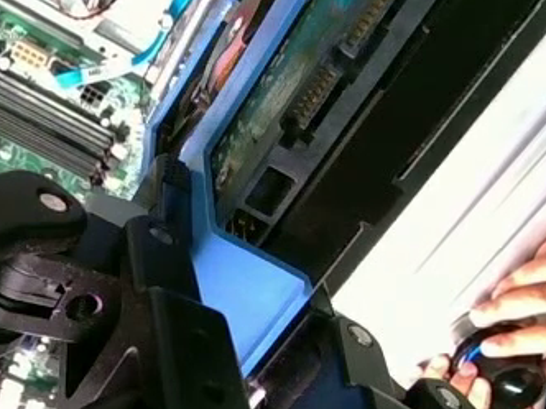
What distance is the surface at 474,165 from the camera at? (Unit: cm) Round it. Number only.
45
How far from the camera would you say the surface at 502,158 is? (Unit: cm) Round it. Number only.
45
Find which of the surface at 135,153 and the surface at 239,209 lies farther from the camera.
surface at 135,153
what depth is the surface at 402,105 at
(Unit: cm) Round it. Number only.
14
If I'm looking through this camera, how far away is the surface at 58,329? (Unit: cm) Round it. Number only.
11
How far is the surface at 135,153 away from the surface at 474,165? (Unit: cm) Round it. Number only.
22
